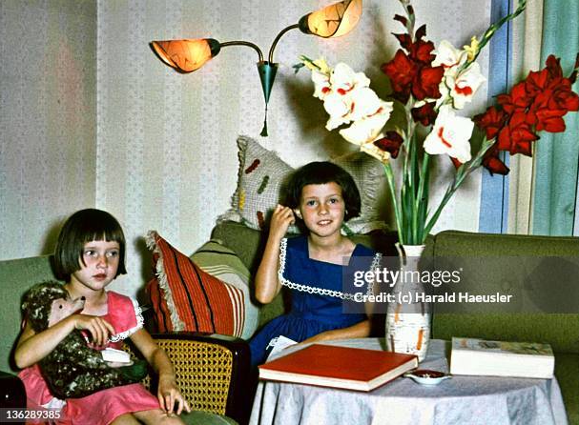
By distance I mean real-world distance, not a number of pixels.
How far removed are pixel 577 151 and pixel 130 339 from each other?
5.47ft

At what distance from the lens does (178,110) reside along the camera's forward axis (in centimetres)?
331

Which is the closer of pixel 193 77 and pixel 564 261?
pixel 564 261

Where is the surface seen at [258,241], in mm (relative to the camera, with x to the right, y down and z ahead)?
(-111, 106, 2910)

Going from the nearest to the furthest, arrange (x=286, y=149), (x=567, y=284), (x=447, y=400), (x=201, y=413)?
(x=447, y=400), (x=201, y=413), (x=567, y=284), (x=286, y=149)

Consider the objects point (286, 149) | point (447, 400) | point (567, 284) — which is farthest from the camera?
point (286, 149)

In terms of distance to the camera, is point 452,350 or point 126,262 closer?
point 452,350

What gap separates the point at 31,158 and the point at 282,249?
918 millimetres

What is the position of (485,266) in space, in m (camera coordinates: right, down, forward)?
(0.62, 0.17, 2.55)

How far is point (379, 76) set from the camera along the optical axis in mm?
3038

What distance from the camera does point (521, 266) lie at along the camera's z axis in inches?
99.3

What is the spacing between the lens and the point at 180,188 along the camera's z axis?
3.33m

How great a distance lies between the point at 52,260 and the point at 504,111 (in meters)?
1.20

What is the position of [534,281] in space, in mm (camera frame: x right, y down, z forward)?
(770, 217, 2503)

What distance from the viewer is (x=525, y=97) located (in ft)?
5.67

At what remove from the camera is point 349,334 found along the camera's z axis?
7.73 ft

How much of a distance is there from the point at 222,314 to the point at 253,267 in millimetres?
431

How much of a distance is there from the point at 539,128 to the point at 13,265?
51.3 inches

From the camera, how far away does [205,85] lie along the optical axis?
129 inches

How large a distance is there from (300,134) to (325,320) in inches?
36.3

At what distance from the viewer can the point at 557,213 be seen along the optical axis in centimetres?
282

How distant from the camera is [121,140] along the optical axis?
3.36m

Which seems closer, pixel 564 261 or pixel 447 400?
pixel 447 400
